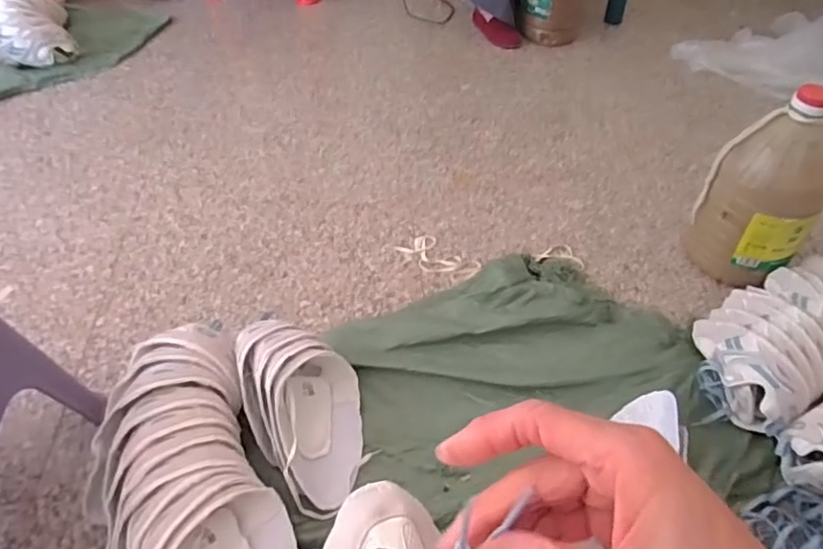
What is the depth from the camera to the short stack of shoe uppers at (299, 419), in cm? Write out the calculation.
Opposite edges: (288, 322), (321, 520)
True size parallel to the image plane ≈ 31.3 cm
Size in pixels = √((321 − 288)² + (520 − 322)²) = 201 px
Focal length ≈ 560 px
Depth = focal length × true size / size in pixels = 560 × 31.3 / 201 = 87.2 cm
